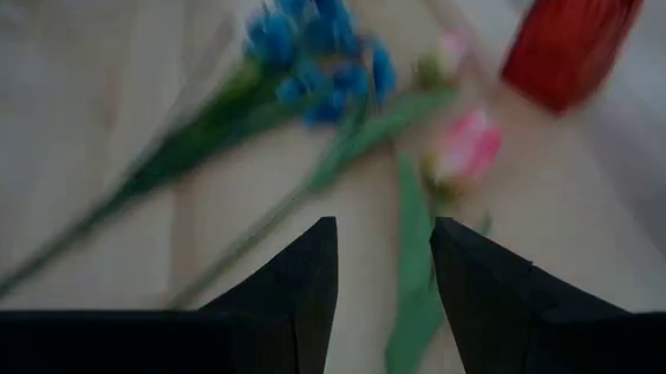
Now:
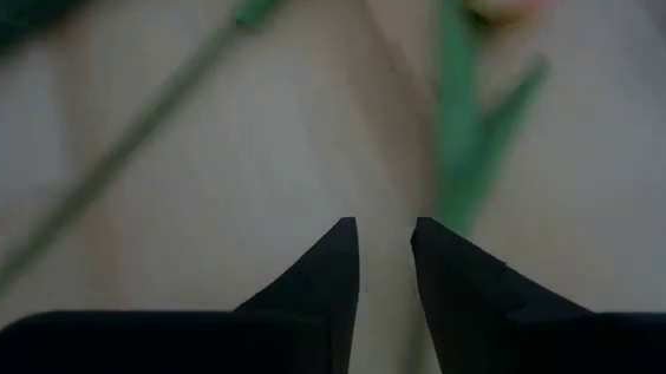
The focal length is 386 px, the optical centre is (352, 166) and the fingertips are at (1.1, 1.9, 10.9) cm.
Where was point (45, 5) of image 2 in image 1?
[182, 165]
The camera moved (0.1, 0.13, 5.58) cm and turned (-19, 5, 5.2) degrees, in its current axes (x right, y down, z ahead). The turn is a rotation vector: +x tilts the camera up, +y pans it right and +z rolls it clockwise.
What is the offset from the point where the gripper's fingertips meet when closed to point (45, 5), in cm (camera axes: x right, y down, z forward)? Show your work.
Match in image 1: (182, 165)
Lens distortion: small
Without the rotation = (182, 165) rotated by (19, -5, -5.2) degrees = (124, 48)
Parallax in x = 124 − 45 = 79 px
Pixels from centre = 124 − 352 = -228 px
Depth = (focal length × move right − pixels from centre × move ahead) / parallax = (386 × 0.1 − (-228) × 5.58) / 79 = (38.6 − (-1272.24)) / 79 = 1310.84 / 79 = 16.6 cm
Right of the camera ≈ -13.4 cm
Down from the camera ≈ -7.0 cm
Offset = (right, down, depth) − fingertips = (-13.4, -7.0, 16.6) − (1.1, 1.9, 10.9) = (-14.5, -8.9, 5.7) cm
Would the fingertips close on that exact spot? no
